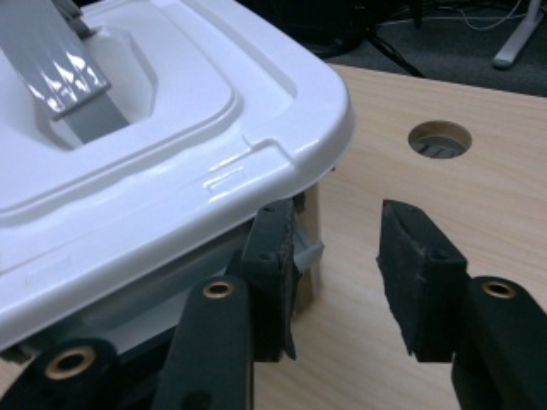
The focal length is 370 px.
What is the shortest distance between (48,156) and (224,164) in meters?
0.073

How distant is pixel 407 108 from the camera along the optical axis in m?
0.329

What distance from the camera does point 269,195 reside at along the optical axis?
0.413ft

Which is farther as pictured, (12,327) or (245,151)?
(245,151)

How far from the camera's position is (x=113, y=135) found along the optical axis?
155 mm

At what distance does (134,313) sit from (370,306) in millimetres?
138

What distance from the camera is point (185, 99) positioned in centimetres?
16.2

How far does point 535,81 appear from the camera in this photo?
130.5 cm

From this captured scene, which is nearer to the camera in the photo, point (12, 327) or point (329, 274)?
point (12, 327)

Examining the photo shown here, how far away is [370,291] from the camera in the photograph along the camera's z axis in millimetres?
219

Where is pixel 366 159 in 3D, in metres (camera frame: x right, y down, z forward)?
(0.075, -0.036, 0.294)

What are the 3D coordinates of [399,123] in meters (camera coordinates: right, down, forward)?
(0.110, -0.071, 0.317)

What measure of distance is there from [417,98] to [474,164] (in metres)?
0.100

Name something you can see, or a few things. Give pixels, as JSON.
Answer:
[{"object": "grey side latch", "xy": [310, 253]}]

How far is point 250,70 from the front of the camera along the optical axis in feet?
0.572

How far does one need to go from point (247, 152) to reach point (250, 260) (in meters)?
0.070

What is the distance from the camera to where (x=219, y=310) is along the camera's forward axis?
0.063 metres

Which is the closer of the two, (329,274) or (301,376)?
(301,376)
